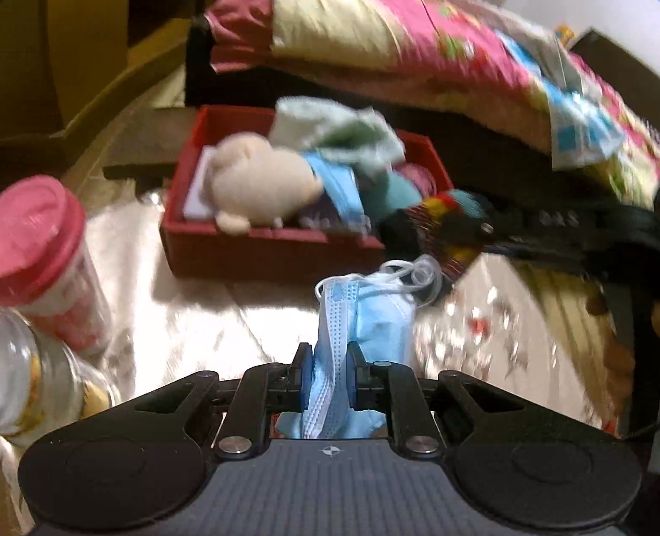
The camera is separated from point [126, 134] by 35.8 cm.
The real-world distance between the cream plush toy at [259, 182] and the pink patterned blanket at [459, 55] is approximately 41.4 cm.
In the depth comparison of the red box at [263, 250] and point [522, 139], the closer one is the red box at [263, 250].
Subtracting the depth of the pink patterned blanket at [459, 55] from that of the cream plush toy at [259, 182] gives -16.9 cm.
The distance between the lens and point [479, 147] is 56.0 cm.
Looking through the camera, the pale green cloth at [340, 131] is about 25.5 cm away.
